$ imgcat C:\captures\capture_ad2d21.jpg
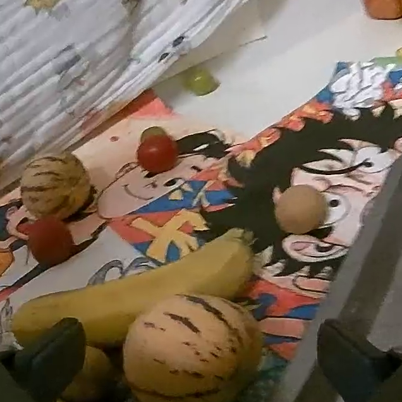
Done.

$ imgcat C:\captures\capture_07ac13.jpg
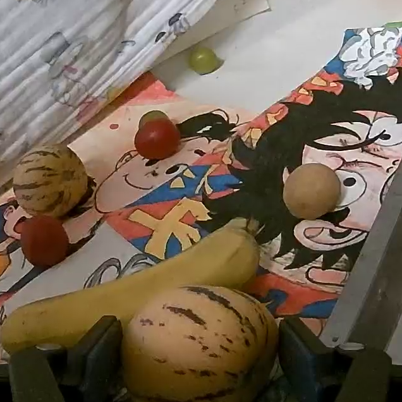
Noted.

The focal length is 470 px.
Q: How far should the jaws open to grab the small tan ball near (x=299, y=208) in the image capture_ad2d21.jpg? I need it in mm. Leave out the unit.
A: 29
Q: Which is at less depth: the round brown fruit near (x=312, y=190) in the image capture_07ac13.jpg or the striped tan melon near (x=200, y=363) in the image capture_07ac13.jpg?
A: striped tan melon
